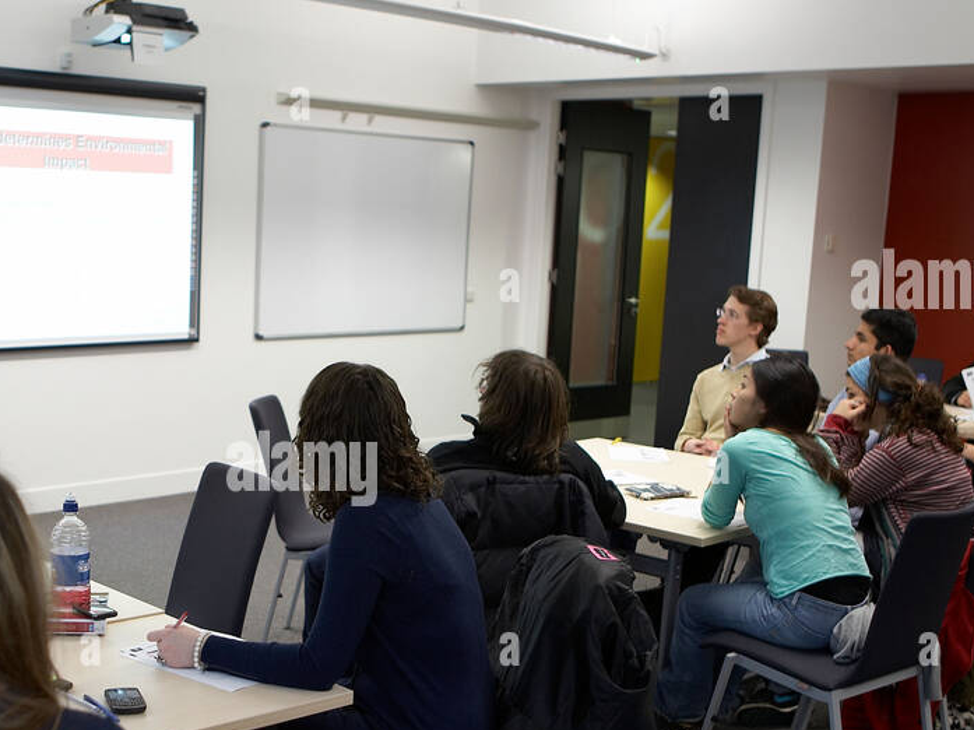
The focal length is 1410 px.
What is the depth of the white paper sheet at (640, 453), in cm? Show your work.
Edge pixels: (609, 449), (670, 456)
Physical size ≈ 24.2 cm
Apparent size = √((670 - 609)² + (456 - 449)²) = 61 px
Distance = focal length · physical size / apparent size = 1410 · 24.2 / 61 = 559.4 cm
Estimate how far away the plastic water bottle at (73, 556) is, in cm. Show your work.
Edge pixels: (69, 497), (73, 614)
Physical size ≈ 25.4 cm
Apparent size = √((73 - 69)² + (614 - 497)²) = 117 px
Distance = focal length · physical size / apparent size = 1410 · 25.4 / 117 = 306.1 cm
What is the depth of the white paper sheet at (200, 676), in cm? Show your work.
Edge pixels: (128, 646), (242, 690)
Physical size ≈ 23.5 cm
Apparent size = √((242 - 128)² + (690 - 646)²) = 122 px
Distance = focal length · physical size / apparent size = 1410 · 23.5 / 122 = 271.6 cm
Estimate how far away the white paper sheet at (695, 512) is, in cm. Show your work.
Edge pixels: (650, 506), (745, 518)
Physical size ≈ 31.0 cm
Apparent size = √((745 - 650)² + (518 - 506)²) = 96 px
Distance = focal length · physical size / apparent size = 1410 · 31.0 / 96 = 455.3 cm
